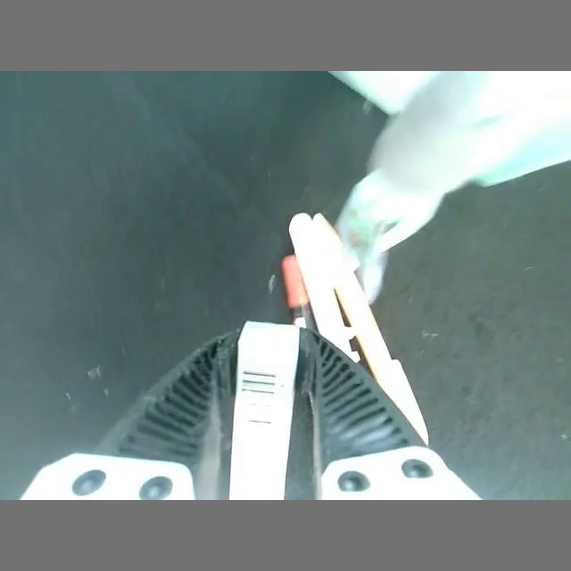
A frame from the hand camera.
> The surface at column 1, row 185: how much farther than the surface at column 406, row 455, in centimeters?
13.3 centimetres
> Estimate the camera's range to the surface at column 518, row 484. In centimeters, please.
22.4 centimetres
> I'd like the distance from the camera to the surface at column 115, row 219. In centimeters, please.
21.8 centimetres
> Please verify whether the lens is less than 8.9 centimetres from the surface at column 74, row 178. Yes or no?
No
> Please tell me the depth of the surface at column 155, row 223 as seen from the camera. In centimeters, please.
22.0 centimetres
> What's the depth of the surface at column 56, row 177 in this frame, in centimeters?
21.6 centimetres
